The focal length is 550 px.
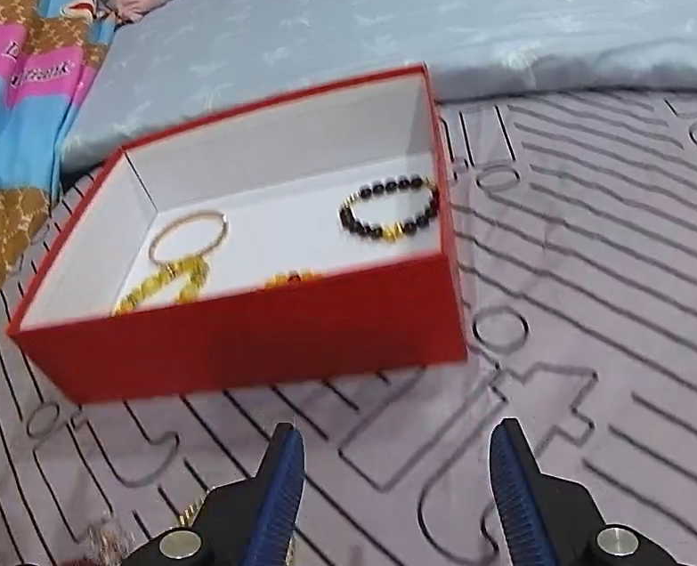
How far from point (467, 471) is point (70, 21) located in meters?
0.818

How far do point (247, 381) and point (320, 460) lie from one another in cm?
5.6

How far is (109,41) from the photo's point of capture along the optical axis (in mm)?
747

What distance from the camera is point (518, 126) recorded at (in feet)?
1.178

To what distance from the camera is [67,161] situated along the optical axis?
19.90 inches

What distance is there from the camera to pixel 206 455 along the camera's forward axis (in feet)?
0.795

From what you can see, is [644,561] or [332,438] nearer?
[644,561]

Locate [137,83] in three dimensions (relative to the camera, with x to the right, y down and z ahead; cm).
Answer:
(-23.9, -22.4, 56.0)

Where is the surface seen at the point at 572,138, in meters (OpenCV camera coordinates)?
(0.146, -0.097, 0.334)

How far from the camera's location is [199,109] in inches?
17.83

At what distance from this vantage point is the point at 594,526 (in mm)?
79

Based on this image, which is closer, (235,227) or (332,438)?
(332,438)

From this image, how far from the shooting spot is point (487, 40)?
0.398 metres

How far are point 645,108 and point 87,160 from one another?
50.0 cm

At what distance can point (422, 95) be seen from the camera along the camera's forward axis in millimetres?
336

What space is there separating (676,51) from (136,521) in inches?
18.13

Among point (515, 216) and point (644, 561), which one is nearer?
point (644, 561)

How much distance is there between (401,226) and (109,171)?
21.1 cm

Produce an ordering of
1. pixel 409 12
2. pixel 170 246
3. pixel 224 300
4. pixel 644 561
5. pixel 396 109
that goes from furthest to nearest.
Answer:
pixel 409 12, pixel 170 246, pixel 396 109, pixel 224 300, pixel 644 561

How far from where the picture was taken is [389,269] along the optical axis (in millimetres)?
200

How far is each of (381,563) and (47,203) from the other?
1.569 ft

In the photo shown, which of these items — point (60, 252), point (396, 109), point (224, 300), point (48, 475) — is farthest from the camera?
point (396, 109)

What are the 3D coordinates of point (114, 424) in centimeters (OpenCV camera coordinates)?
(-12.7, 7.4, 27.1)
